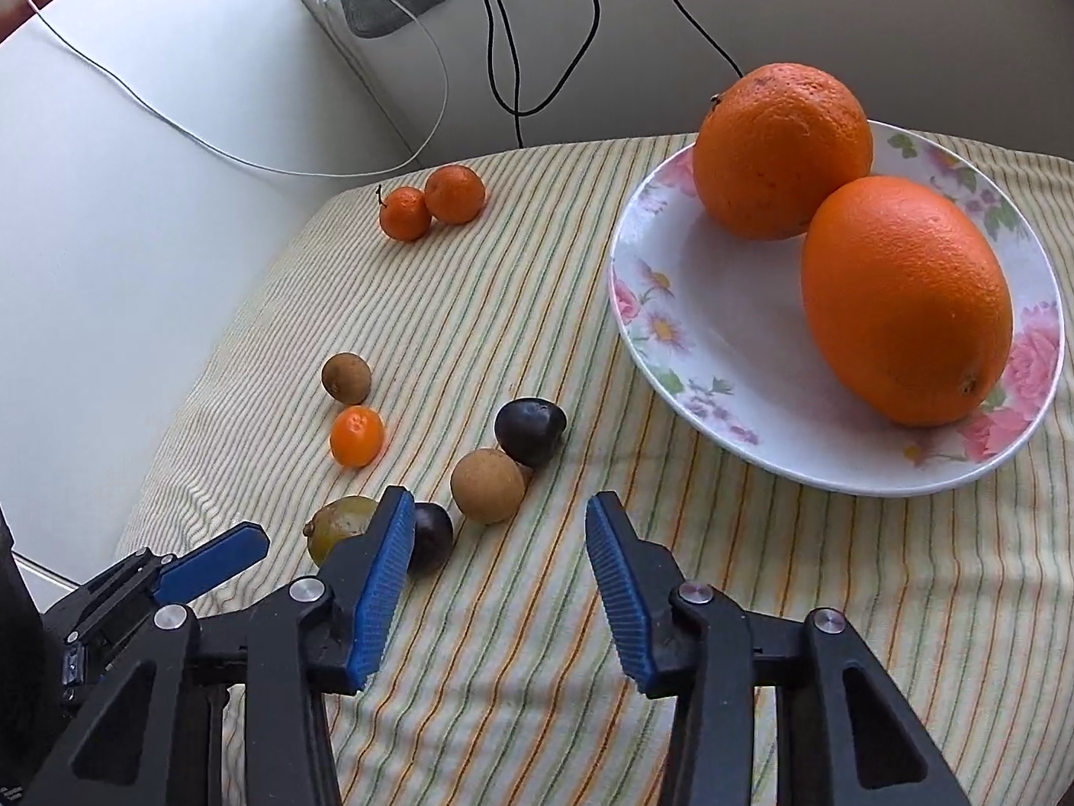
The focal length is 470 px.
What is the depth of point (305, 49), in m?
0.40
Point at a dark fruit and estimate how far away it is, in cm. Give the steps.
Location: (532, 425)
Endpoints: (496, 416), (559, 443)
Size in the image = sqrt((559 - 496)**2 + (443 - 416)**2) = 69 px
Actual size ~ 2.3 cm
Distance = focal length * actual size / size in the image = 470 * 2.3 / 69 = 15.7 cm
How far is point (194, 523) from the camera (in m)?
0.24
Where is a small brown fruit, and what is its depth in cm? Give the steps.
Location: (485, 484)
Endpoints: (474, 451), (501, 521)
Size in the image = sqrt((501 - 474)**2 + (521 - 451)**2) = 75 px
Actual size ~ 2.5 cm
Distance = focal length * actual size / size in the image = 470 * 2.5 / 75 = 15.7 cm
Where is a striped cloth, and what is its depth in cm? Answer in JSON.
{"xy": [502, 752], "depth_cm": 11.0}
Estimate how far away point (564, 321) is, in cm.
20.0
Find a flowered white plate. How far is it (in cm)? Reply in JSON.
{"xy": [705, 304], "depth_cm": 15.6}
